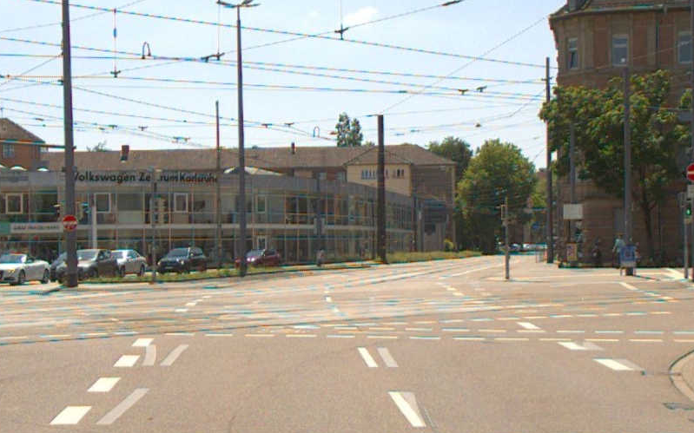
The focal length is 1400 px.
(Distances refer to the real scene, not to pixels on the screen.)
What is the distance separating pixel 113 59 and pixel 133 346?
10.7m

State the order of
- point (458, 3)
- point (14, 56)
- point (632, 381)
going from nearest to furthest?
point (632, 381)
point (458, 3)
point (14, 56)

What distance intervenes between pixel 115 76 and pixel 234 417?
21.9 metres

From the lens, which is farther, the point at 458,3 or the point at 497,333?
the point at 458,3

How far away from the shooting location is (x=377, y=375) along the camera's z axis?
17.4m

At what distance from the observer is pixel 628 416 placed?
13.8m

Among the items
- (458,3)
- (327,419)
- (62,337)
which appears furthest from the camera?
(458,3)

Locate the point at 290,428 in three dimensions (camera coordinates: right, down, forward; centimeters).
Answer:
(-50, 181, 1252)

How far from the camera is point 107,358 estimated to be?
1934cm

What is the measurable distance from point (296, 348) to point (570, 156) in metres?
57.0

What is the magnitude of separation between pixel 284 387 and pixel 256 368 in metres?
2.43

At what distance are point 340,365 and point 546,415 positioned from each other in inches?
213

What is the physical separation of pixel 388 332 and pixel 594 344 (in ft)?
12.2

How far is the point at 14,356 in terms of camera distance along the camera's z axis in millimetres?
19722

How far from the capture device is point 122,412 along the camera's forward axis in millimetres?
13520

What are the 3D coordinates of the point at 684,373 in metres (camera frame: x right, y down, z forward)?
(4.35, 1.94, 18.38)

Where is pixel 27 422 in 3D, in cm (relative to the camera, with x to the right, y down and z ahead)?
(-294, 180, 1271)

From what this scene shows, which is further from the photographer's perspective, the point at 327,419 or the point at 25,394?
the point at 25,394

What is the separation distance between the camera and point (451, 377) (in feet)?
56.6

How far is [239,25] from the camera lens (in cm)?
7749

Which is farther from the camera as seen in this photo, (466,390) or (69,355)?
(69,355)

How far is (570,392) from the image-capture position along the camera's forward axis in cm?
1583

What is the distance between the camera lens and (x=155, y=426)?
12.5 metres
